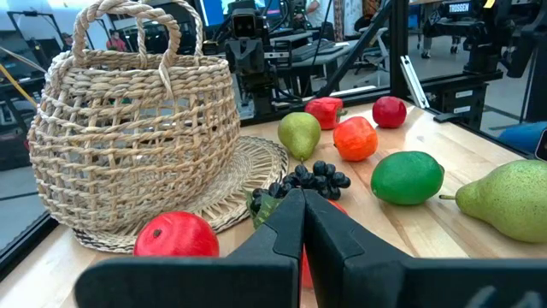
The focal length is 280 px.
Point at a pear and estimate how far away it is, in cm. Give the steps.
Location: (299, 128)
Endpoints: (284, 117), (314, 146)
Apparent size = √((314 − 284)² + (146 − 117)²) = 42 px
Physical size ≈ 7.8 cm
Distance from the camera = focal length × physical size ÷ apparent size = 280 × 7.8 ÷ 42 = 52.0 cm
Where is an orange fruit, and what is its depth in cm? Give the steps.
Location: (354, 135)
Endpoints: (345, 120), (365, 157)
Apparent size = √((365 − 345)² + (157 − 120)²) = 42 px
Physical size ≈ 6.7 cm
Distance from the camera = focal length × physical size ÷ apparent size = 280 × 6.7 ÷ 42 = 44.7 cm
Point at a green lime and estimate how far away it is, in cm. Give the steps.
Location: (408, 172)
Endpoints: (407, 151), (407, 204)
Apparent size = 204 − 151 = 53 px
Physical size ≈ 6.3 cm
Distance from the camera = focal length × physical size ÷ apparent size = 280 × 6.3 ÷ 53 = 33.3 cm
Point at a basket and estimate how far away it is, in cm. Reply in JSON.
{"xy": [133, 133], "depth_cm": 32.8}
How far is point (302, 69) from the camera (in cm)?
119.2
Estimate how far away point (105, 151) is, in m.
0.318
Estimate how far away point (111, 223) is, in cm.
36.1
